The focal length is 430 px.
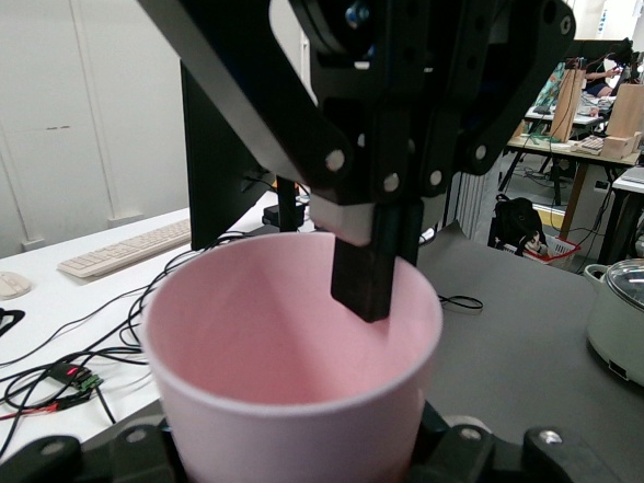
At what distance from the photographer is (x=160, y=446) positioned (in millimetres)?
111

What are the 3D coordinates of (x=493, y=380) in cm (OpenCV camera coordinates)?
(27.6, 22.4, 66.9)

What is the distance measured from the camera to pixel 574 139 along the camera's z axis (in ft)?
7.92

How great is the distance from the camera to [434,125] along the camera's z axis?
126 millimetres

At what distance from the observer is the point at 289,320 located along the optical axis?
155 millimetres

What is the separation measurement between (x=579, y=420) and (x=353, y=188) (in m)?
0.66

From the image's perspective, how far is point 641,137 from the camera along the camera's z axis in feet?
7.11

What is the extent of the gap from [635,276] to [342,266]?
30.58 inches

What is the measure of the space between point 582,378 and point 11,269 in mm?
1205

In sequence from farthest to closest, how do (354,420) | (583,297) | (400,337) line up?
1. (583,297)
2. (400,337)
3. (354,420)

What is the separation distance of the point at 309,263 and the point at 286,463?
0.07 m

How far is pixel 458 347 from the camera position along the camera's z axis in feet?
2.44

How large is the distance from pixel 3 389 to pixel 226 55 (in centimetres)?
77.9

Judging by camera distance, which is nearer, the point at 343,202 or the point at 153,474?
the point at 153,474

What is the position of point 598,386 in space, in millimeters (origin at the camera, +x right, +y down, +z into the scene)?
(443, 231, 657)

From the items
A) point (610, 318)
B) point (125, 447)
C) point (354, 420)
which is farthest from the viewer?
point (610, 318)

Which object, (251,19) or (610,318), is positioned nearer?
(251,19)

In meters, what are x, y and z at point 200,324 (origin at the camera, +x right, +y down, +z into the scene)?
(-0.037, 0.026, 0.132)

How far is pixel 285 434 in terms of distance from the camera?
3.31 inches

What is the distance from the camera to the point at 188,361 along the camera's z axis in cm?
12.8

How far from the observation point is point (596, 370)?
68.9 centimetres

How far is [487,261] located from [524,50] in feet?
3.25

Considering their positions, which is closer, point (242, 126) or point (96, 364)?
point (242, 126)
